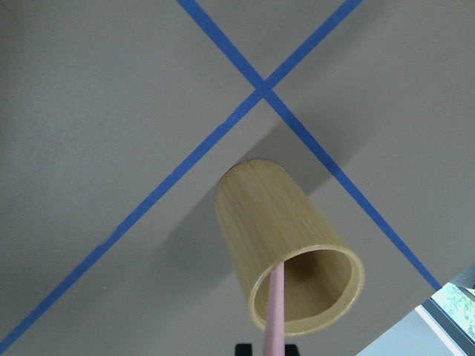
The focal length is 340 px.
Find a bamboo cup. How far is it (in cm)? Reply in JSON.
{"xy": [272, 225], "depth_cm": 22.7}
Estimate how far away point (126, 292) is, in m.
0.344
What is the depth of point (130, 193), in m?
0.298
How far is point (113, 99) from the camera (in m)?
0.260
